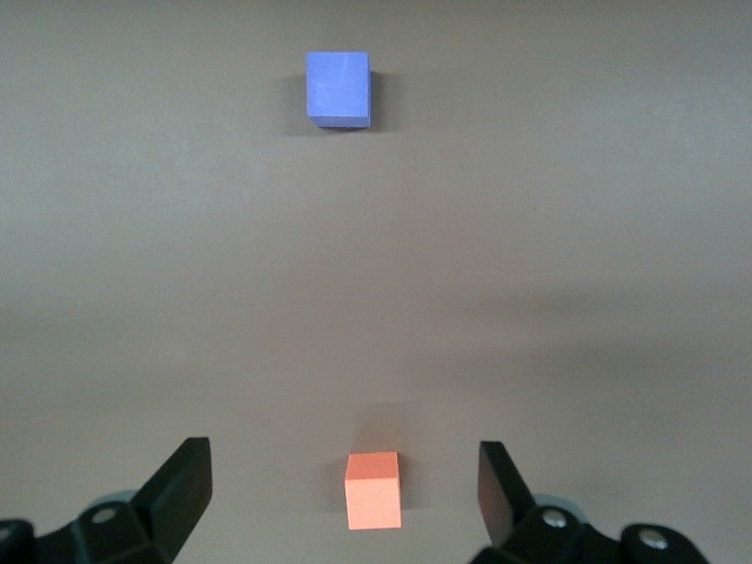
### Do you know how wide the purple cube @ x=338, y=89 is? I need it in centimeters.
About 6.3 cm.

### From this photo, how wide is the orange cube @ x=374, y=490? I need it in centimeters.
About 6.1 cm.

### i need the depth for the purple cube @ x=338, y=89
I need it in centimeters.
About 43.9 cm.

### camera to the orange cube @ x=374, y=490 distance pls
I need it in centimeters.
About 51.4 cm.

